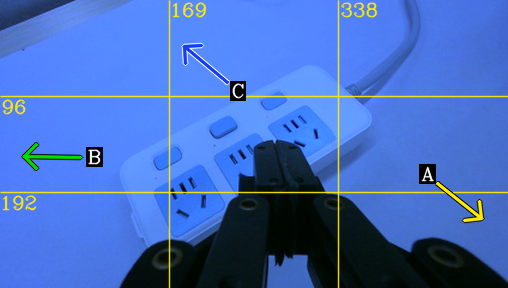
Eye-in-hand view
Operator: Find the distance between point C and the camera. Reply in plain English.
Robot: Along the camera's viewing axis, point C is 26.8 centimetres out.
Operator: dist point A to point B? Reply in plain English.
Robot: Between point A and point B, the distance is 34.3 centimetres.
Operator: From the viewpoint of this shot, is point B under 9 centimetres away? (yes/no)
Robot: No.
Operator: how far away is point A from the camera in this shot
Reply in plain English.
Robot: Point A sits 17.2 centimetres from the camera.
